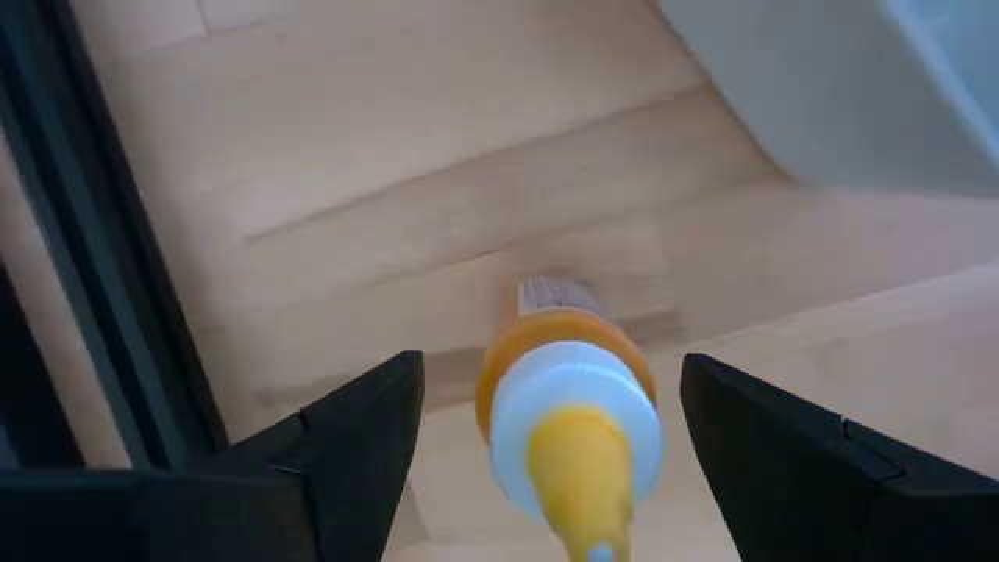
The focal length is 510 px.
Q: Figure out the distance from the fingertips to the small orange bottle. Use millimetres.
A: 37 millimetres.
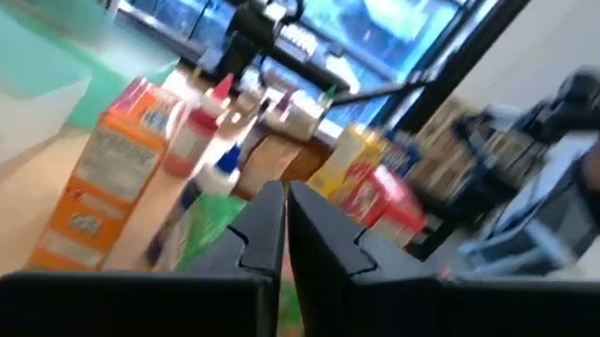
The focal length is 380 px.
Q: Figure out the distance from the fingertips to the green packet @ column 216, row 208. Use millimetres.
A: 79 millimetres.
